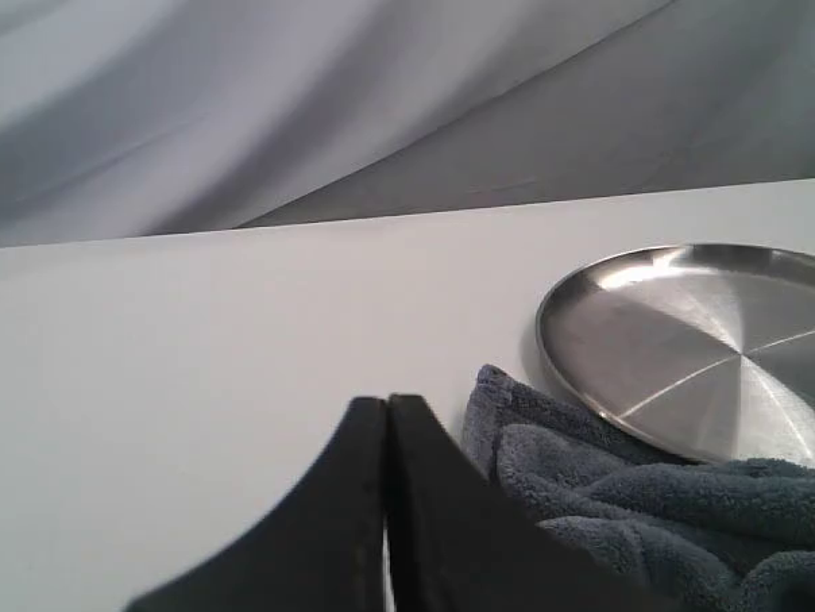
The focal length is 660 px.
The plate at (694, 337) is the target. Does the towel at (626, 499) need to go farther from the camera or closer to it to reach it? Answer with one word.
farther
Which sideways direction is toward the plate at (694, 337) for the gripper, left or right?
right
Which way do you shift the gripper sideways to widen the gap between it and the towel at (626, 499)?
left
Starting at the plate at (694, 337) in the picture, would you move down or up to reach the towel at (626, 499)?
down
